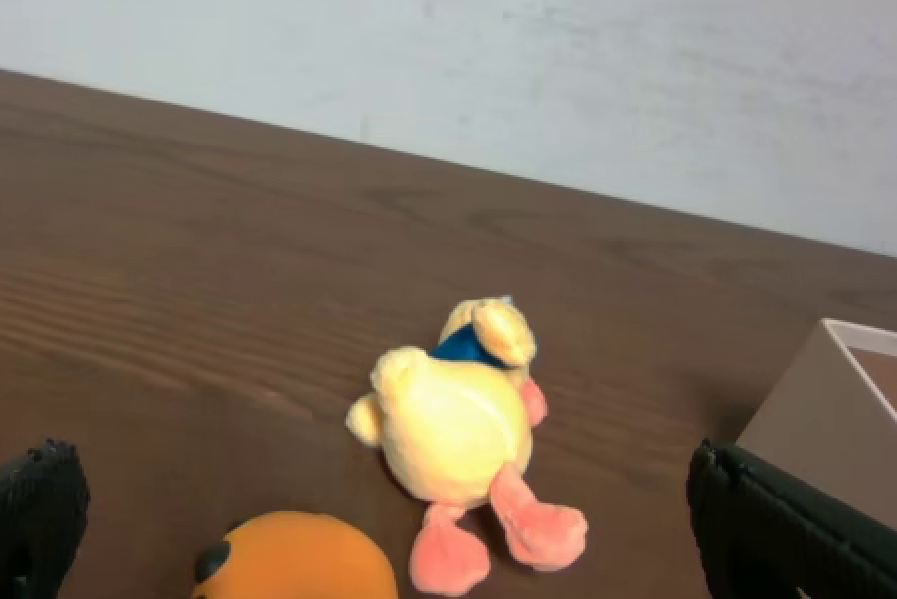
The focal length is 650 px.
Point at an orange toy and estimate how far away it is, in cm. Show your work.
Pixel: (293, 560)
Endpoints: (197, 559), (386, 559)
Span in the image = 386 - 197 = 189 px
Actual span ≈ 6.0 cm
Depth = focal length × actual span / span in the image = 650 × 6.0 / 189 = 20.6 cm
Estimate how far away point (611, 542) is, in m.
0.29
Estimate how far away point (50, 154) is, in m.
0.49
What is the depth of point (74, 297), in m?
0.36
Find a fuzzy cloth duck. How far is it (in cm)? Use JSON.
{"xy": [448, 416], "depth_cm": 26.0}
